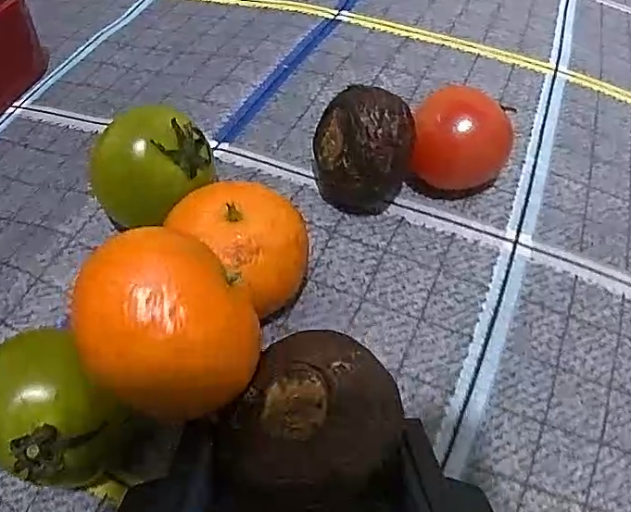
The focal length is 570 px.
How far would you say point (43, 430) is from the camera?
97 millimetres

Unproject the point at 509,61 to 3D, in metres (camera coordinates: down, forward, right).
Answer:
(-0.086, 0.229, 0.084)

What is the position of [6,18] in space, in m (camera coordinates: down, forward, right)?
(-0.103, 0.200, -0.129)

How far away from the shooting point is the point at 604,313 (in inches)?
5.80

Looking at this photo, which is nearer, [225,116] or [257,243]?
[257,243]

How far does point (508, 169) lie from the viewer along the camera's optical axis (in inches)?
7.24

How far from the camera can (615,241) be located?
164mm

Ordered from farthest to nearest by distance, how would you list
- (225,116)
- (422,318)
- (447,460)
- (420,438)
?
1. (225,116)
2. (422,318)
3. (447,460)
4. (420,438)

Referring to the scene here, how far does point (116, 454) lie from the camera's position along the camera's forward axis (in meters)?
0.112

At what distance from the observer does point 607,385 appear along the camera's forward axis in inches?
5.25

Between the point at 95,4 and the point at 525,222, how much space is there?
0.252 m

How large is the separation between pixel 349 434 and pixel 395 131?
86 millimetres

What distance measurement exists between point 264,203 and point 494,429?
0.256ft

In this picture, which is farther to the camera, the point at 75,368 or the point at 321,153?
the point at 321,153

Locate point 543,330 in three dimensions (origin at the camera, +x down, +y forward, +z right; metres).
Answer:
(0.020, 0.145, 0.062)

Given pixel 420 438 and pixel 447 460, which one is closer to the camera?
pixel 420 438

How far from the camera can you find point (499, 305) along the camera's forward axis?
0.150m

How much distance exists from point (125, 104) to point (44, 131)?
3.5 centimetres

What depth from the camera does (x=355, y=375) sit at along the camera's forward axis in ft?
0.342

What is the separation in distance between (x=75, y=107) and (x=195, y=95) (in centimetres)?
5.2

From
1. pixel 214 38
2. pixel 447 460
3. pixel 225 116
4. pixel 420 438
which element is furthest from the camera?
pixel 214 38

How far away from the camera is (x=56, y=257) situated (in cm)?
16.2
